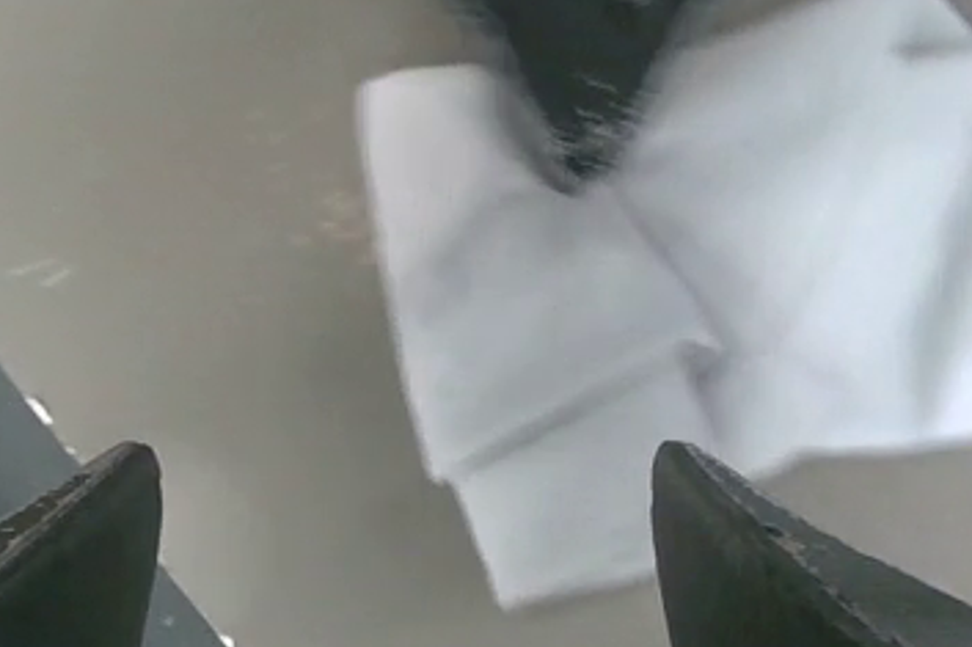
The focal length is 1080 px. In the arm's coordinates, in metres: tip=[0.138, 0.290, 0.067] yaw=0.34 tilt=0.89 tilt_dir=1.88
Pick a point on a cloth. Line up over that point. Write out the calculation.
Cloth: pixel (852, 246)
Going straight down, the gripper lands at: (400, 431)
Error right in the image: about 0.086 m
Error up in the image: about 0.036 m
Image right, in the arm's axes = (cos(yaw), sin(yaw)) = (cos(0.34), sin(0.34)) = (0.943, 0.333)
Image up, in the arm's axes = (-sin(yaw), cos(yaw)) = (-0.333, 0.943)
Move = error right * image right + error up * image up = 0.086 * (0.943, 0.333) + 0.036 * (-0.333, 0.943) = (0.069, 0.063) m
Target = tip + move = (0.138, 0.290) + (0.069, 0.063) = (0.207, 0.353) m
Distance to move = sqrt(0.069^2 + 0.063^2) = 0.093 m
Lined up before moving (within 0.02 m)? 0.093 >= 0.02, so no
